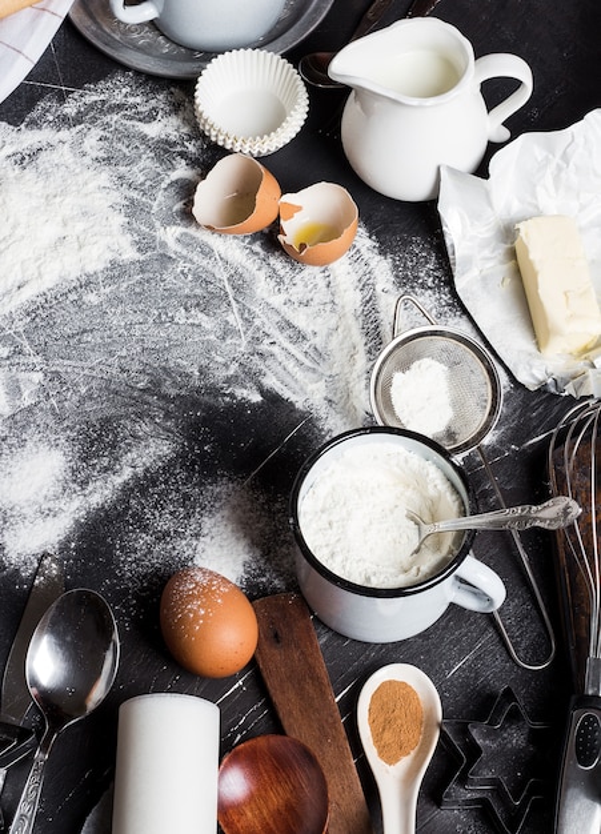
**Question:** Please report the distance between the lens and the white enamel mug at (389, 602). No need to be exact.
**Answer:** ~32 inches

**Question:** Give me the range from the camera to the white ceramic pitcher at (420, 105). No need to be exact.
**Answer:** ~36 inches

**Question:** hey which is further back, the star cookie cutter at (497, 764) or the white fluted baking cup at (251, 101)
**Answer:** the white fluted baking cup

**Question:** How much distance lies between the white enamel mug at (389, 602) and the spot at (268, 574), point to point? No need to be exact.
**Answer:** ~4 inches

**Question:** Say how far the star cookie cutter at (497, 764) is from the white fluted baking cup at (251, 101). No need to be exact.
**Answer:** ~16 inches

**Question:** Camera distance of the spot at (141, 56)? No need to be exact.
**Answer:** ~39 inches

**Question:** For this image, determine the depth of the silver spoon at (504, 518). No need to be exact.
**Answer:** ~32 inches

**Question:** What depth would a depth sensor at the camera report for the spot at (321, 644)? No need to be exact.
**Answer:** ~34 inches

